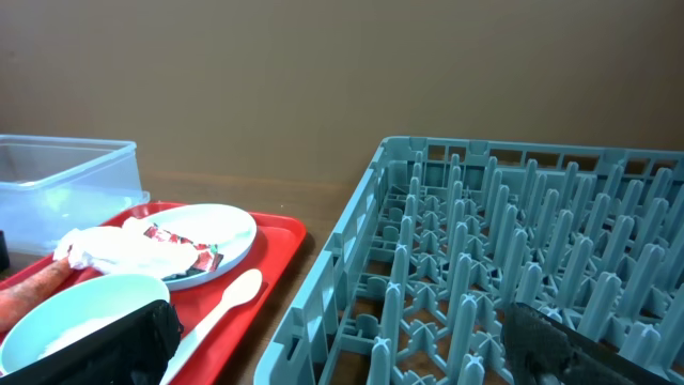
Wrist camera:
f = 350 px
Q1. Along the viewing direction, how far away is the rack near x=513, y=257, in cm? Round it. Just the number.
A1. 33

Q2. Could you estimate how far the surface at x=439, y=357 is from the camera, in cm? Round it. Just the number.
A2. 29

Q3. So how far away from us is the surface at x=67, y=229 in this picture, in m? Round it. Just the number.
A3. 0.49

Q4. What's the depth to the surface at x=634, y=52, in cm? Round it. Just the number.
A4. 46

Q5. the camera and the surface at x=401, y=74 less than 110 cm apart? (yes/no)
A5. yes

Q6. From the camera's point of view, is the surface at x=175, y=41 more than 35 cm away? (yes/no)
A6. yes

